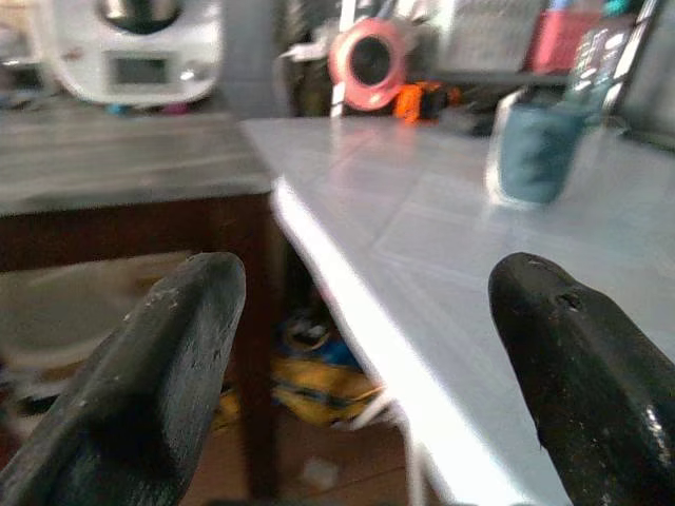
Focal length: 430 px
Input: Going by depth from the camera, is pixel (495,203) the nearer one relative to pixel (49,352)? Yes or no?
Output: Yes
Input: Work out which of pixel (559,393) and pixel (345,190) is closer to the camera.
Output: Pixel (559,393)
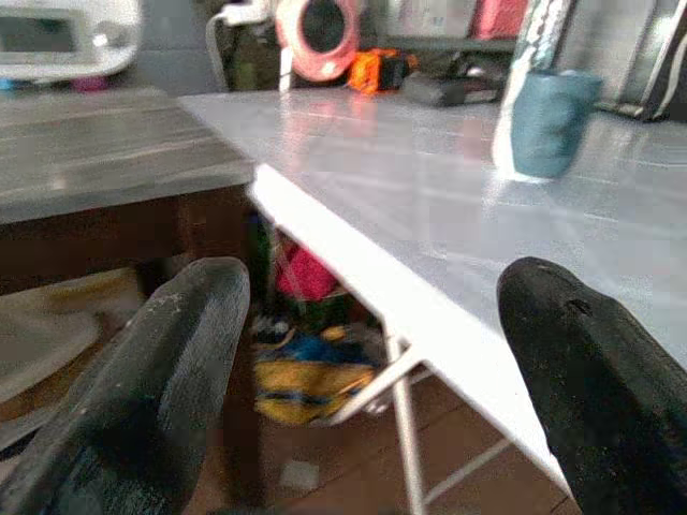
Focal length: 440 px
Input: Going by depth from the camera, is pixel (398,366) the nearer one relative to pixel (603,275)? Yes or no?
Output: No
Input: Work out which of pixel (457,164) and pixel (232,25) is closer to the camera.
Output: Pixel (457,164)
